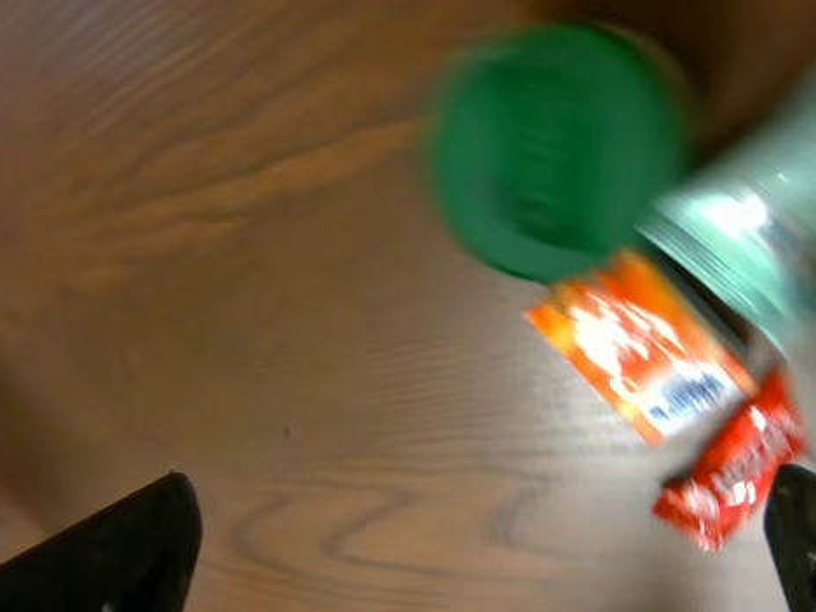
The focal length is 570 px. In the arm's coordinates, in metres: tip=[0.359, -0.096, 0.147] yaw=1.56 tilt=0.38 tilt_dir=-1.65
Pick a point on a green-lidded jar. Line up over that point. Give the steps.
Green-lidded jar: pixel (560, 145)
Going straight down, the gripper lands at: (607, 278)
Offset right in the picture ≈ -0.008 m
Offset up in the picture ≈ 0.052 m
Picture right, in the arm's axes = (cos(yaw), sin(yaw)) = (cos(1.56), sin(1.56)) = (0.011, 1.000)
Picture up, in the arm's axes = (-sin(yaw), cos(yaw)) = (-1.000, 0.011)
Move = offset right × picture right + offset up × picture up = -0.008 × (0.011, 1.000) + 0.052 × (-1.000, 0.011) = (-0.052, -0.007) m
Target = tip + move = (0.359, -0.096) + (-0.052, -0.007) = (0.307, -0.103) m
Distance to move = √((-0.052)² + (-0.007)²) = 0.052 m
Lined up already (within 0.02 m)? 0.052 ≥ 0.02, so no
